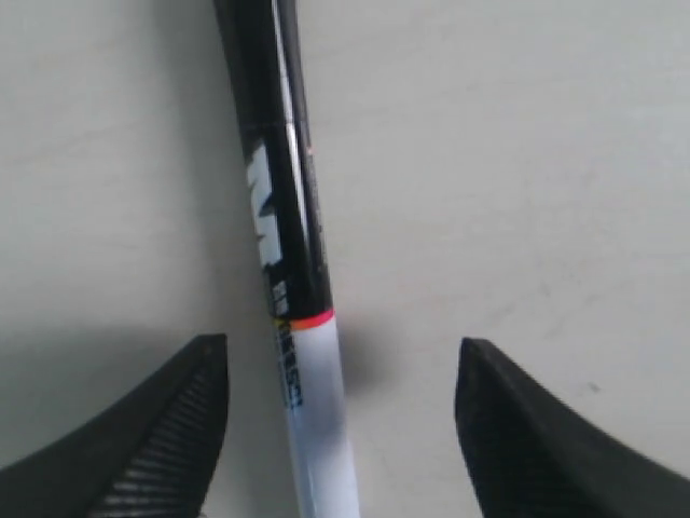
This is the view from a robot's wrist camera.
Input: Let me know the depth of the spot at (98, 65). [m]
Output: About 0.114 m from the camera.
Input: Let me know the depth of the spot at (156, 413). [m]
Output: About 0.082 m from the camera.
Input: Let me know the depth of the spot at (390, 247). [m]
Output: About 0.128 m from the camera.
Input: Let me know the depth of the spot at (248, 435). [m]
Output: About 0.140 m from the camera.
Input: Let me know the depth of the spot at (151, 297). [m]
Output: About 0.128 m from the camera.
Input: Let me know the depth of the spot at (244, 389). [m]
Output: About 0.136 m from the camera.
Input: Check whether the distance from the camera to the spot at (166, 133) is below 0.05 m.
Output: No.
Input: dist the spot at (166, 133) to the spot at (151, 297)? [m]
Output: Somewhere around 0.039 m.
